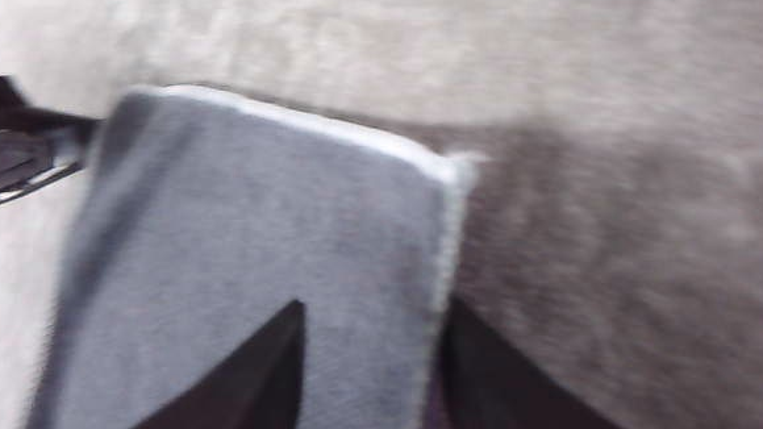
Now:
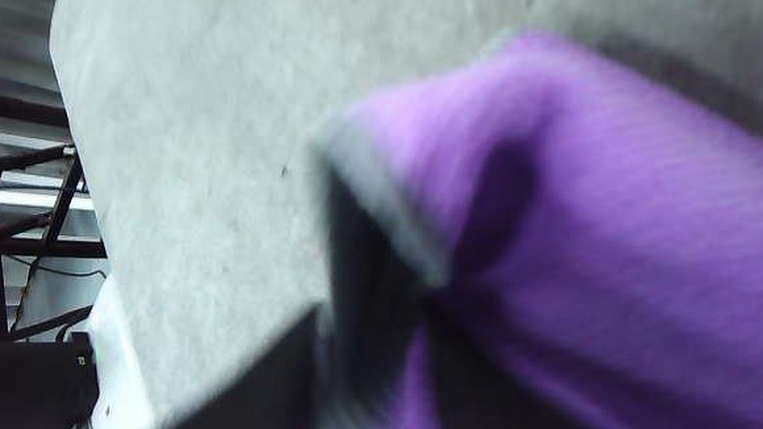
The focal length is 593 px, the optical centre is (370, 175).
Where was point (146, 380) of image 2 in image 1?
out of view
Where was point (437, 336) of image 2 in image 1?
on the gripper
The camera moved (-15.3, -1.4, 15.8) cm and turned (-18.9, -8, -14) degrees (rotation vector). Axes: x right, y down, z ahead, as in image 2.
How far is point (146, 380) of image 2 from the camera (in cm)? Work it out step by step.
In image 1: out of view, so can't triangulate
Depth by eye ≈ 31.0 cm
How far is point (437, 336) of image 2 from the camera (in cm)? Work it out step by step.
In image 1: it moves with the camera, so can't triangulate
Depth by eye ≈ 10.5 cm
